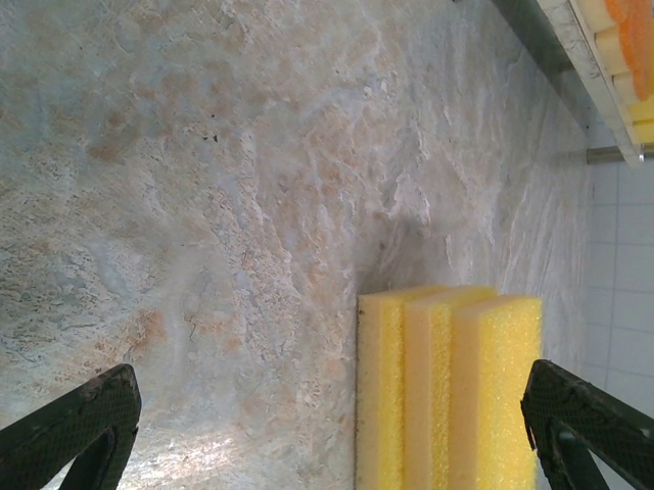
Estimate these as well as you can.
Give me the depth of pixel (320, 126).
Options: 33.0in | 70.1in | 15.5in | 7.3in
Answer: 7.3in
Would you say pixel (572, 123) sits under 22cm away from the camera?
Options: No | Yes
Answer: No
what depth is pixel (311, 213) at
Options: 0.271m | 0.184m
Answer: 0.184m
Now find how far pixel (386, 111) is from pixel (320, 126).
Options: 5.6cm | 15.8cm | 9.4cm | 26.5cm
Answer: 5.6cm
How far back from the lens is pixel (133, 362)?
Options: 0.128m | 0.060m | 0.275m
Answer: 0.128m
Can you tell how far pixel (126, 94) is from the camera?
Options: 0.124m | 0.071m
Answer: 0.124m
